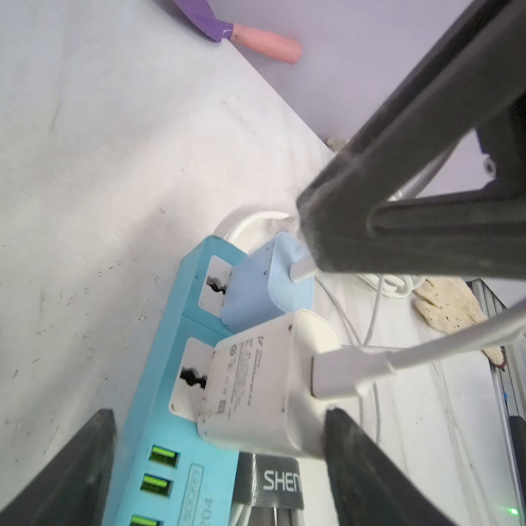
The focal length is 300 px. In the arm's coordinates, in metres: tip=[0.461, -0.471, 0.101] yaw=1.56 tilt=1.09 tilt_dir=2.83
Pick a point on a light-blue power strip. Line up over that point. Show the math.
Light-blue power strip: pixel (178, 490)
Spot straight below the gripper: (172, 431)
Error right in the picture ~ 0.005 m
Error up in the picture ~ -0.020 m
Picture right, in the arm's axes = (cos(yaw), sin(yaw)) = (cos(1.56), sin(1.56)) = (0.011, 1.000)
Picture up, in the arm's axes = (-sin(yaw), cos(yaw)) = (-1.000, 0.011)
Move = error right * picture right + error up * picture up = 0.005 * (0.011, 1.000) + (-0.020) * (-1.000, 0.011) = (0.020, 0.005) m
Goal = tip + move = (0.461, -0.471) + (0.020, 0.005) = (0.481, -0.466) m
Length of the move = sqrt(0.020**2 + 0.005**2) = 0.021 m
Lined up before the move (within 0.02 m)? 0.021 >= 0.02, so no
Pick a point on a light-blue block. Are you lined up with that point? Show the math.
Light-blue block: pixel (263, 293)
Spot straight below the gripper: (172, 431)
Error right in the picture ~ 0.033 m
Error up in the picture ~ 0.058 m
Picture right, in the arm's axes = (cos(yaw), sin(yaw)) = (cos(1.56), sin(1.56)) = (0.011, 1.000)
Picture up, in the arm's axes = (-sin(yaw), cos(yaw)) = (-1.000, 0.011)
Move = error right * picture right + error up * picture up = 0.033 * (0.011, 1.000) + 0.058 * (-1.000, 0.011) = (-0.058, 0.034) m
Goal = tip + move = (0.461, -0.471) + (-0.058, 0.034) = (0.403, -0.437) m
Length of the move = sqrt((-0.058)**2 + 0.034**2) = 0.067 m
Lined up (within 0.02 m)? 0.067 >= 0.02, so no
